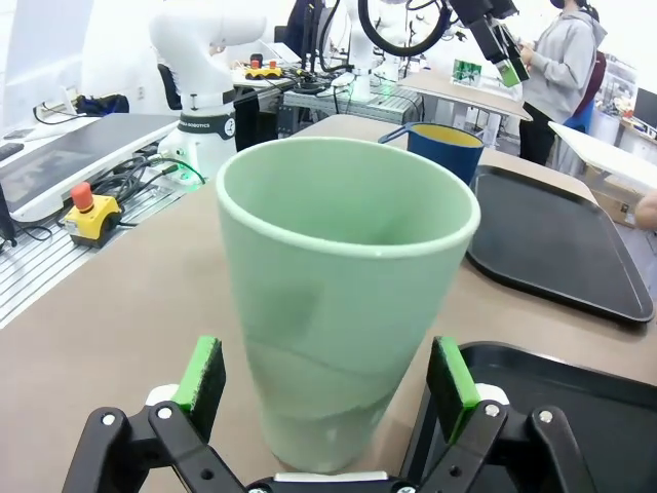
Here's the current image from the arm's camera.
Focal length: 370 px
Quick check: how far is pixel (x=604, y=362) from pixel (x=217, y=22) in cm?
78.3

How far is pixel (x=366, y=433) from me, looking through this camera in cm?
16.7

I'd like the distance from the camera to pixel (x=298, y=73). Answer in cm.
193.6

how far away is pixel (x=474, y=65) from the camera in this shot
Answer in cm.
168.4

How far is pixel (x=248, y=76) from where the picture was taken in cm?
176.3

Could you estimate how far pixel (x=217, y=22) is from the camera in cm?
58.9

